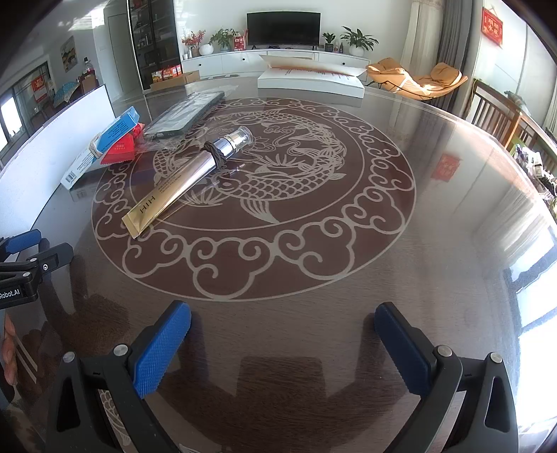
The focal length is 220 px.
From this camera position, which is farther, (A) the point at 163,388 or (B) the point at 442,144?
(B) the point at 442,144

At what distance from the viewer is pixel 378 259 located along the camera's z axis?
129 millimetres

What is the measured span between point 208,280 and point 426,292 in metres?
0.138

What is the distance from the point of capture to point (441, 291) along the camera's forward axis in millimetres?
112

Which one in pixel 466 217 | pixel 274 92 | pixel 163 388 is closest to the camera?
pixel 163 388

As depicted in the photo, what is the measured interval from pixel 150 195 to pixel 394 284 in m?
0.190

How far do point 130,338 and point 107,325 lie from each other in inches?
0.92

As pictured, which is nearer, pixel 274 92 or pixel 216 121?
pixel 216 121

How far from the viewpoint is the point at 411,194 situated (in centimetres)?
17.1

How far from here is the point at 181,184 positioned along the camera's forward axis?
0.524 ft

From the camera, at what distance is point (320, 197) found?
0.538ft

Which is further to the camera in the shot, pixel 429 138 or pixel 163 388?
pixel 429 138

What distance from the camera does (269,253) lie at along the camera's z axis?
0.134m

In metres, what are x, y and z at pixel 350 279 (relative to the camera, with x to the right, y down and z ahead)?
(0.043, 0.031, 0.122)

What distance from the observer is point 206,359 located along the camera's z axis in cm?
9.3

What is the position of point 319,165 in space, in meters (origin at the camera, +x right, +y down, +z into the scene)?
(0.037, -0.056, 0.191)

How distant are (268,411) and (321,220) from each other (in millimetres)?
122

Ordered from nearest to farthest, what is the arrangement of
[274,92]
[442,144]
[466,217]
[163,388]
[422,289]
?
[163,388] < [422,289] < [466,217] < [442,144] < [274,92]

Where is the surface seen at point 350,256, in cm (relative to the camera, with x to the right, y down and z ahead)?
(4.5, 1.9, 13.1)

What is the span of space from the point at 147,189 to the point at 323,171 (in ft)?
0.536

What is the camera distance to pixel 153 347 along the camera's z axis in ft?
0.216

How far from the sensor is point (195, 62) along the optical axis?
216.3cm

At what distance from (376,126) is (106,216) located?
0.334 metres
